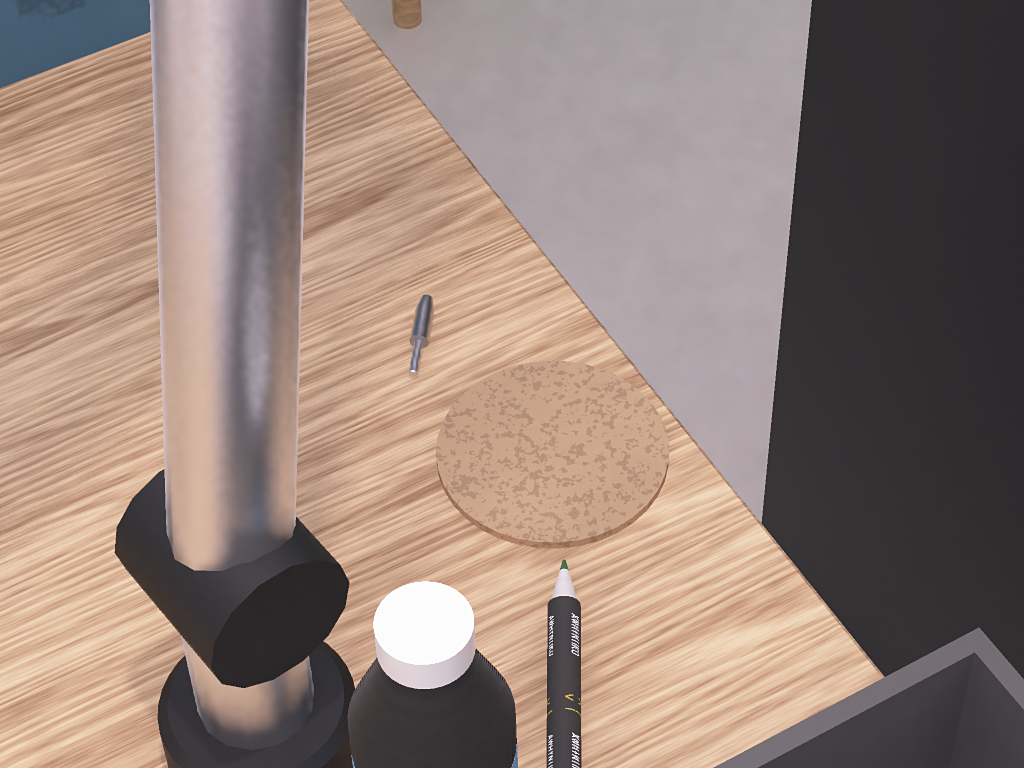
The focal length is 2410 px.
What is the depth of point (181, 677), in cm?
86.3
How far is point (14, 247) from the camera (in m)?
1.05
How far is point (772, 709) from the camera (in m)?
0.89
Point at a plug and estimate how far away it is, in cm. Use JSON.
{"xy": [420, 331], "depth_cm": 100.4}
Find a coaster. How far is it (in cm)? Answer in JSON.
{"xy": [552, 454], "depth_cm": 96.6}
